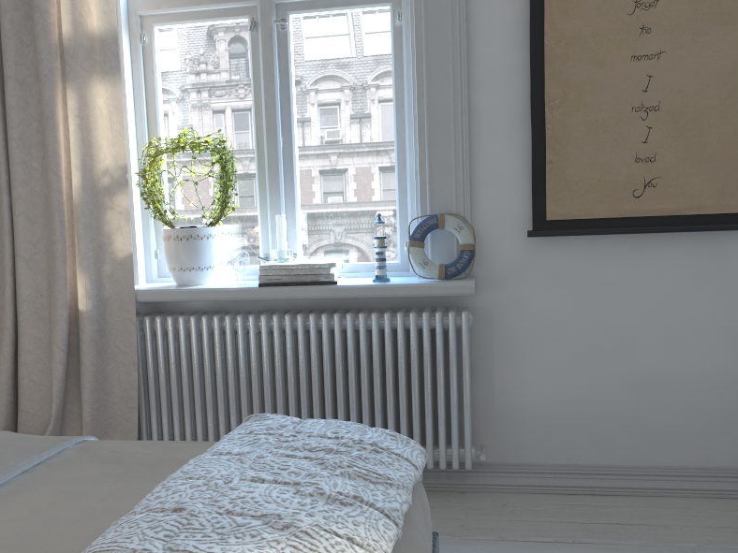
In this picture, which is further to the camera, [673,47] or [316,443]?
[673,47]

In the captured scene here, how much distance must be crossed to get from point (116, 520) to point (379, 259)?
1.80m

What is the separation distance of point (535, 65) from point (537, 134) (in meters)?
0.22

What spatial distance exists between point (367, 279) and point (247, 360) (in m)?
0.52

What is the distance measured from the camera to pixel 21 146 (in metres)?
2.82

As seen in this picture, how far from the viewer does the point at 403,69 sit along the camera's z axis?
297 cm

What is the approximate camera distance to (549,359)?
9.49 feet

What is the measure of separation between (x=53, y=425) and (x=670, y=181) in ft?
7.29

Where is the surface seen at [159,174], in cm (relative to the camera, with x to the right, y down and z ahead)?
(-80, -39, 313)

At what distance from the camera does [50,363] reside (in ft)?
9.42

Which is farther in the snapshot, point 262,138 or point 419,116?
point 262,138

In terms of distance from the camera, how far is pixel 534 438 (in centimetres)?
292

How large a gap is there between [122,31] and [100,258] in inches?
33.2

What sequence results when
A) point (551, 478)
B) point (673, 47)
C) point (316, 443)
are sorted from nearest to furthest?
point (316, 443) → point (673, 47) → point (551, 478)

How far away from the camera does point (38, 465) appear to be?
1.58 m

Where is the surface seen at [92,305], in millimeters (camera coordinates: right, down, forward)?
(-960, 100, 2836)

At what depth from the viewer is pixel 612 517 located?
8.68 feet

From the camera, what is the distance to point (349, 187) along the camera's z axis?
10.0ft

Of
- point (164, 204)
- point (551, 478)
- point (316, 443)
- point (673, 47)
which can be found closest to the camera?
point (316, 443)

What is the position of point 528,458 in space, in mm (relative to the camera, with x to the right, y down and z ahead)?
(560, 642, 2934)

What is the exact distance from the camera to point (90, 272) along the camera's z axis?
2.82 m

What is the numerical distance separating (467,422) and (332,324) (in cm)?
57
